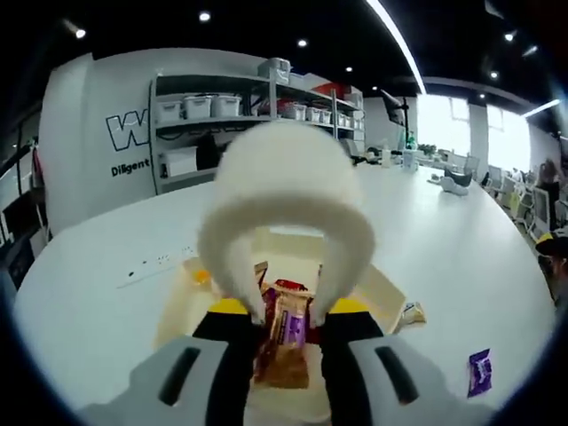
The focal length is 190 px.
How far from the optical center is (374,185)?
62.4 cm

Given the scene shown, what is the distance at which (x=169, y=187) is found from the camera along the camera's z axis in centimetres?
199.7

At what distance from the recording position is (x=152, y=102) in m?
1.134

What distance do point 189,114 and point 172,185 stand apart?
3.125 ft

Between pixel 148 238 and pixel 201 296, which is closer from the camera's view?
pixel 201 296

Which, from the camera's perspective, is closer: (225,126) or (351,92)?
(225,126)

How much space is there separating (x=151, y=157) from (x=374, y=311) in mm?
2481

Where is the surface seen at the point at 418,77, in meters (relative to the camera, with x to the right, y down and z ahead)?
(2.781, -2.876, 2.418)

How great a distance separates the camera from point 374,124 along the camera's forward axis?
15.168 ft

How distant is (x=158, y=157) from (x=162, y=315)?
90.12 inches

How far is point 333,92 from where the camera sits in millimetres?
2818

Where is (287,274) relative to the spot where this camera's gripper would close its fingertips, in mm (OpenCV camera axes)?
(2, 19, 79)

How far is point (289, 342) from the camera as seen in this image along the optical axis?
90 millimetres

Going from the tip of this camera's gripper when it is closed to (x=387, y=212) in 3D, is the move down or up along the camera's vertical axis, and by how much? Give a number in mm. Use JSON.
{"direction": "up", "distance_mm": 52}

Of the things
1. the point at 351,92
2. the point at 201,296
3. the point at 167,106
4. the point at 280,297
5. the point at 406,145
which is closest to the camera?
the point at 280,297

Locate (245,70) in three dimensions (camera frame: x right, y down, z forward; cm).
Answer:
(-65.9, -223.5, 225.6)

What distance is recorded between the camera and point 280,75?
82.48 inches

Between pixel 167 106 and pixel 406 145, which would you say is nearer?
pixel 406 145

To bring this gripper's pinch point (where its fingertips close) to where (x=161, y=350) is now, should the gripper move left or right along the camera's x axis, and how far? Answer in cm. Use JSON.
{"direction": "left", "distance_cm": 4.6}

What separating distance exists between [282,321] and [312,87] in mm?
4327

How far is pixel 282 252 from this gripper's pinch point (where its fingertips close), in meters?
0.108

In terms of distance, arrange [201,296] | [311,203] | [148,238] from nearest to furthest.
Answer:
[311,203] → [201,296] → [148,238]

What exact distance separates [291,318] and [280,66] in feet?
9.417

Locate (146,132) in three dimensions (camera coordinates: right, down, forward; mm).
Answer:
(-1680, -962, 1614)

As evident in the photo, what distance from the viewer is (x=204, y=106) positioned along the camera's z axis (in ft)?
5.010

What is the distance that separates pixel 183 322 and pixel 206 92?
2737mm

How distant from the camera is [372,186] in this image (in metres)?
0.595
